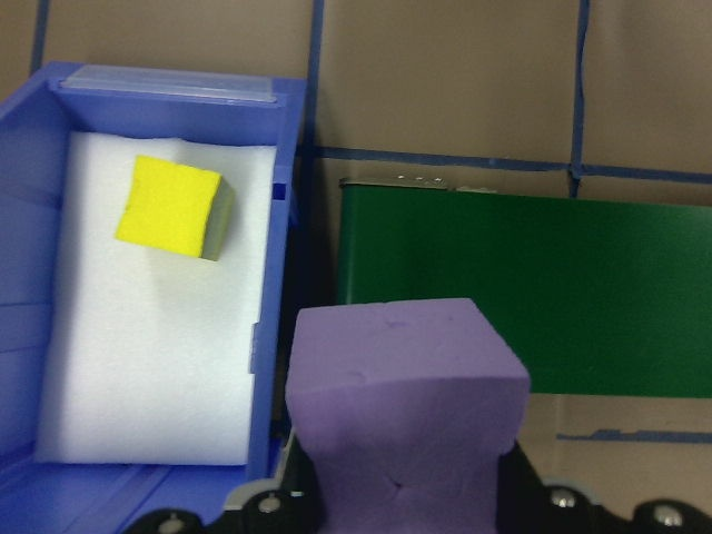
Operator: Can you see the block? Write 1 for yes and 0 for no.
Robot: 1
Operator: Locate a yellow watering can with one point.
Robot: I can't see the yellow watering can here.
